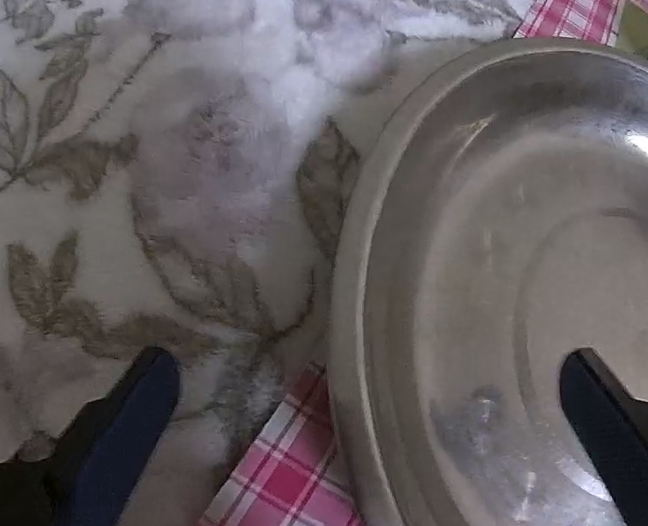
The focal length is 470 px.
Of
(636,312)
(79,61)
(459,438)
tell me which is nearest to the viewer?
(459,438)

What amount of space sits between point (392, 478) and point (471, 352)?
0.178 feet

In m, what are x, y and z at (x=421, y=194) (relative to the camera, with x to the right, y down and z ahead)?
(0.028, -0.020, 0.132)

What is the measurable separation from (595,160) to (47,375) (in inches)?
8.26

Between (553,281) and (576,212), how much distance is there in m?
0.03

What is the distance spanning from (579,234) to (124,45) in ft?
0.64

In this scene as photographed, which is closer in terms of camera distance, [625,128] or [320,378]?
[320,378]

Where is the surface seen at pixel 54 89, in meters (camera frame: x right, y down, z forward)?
(-0.110, -0.066, 0.155)

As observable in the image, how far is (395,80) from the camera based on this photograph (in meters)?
0.17

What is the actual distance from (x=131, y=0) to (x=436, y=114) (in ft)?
0.51

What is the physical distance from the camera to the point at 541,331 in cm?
13.6

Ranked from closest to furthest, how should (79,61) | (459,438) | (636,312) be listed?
(459,438), (636,312), (79,61)

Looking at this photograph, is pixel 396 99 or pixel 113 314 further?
pixel 396 99

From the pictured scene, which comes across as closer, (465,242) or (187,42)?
(465,242)

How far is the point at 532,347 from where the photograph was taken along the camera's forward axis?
5.26 inches

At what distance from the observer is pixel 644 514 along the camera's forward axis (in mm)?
61

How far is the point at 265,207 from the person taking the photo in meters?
0.14

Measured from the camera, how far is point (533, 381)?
0.13 m

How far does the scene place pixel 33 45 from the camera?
0.537ft

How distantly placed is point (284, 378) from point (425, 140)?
0.08 metres

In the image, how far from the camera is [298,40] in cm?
17.4

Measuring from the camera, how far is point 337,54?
173 mm

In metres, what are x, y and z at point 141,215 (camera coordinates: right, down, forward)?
(-0.058, -0.014, 0.140)
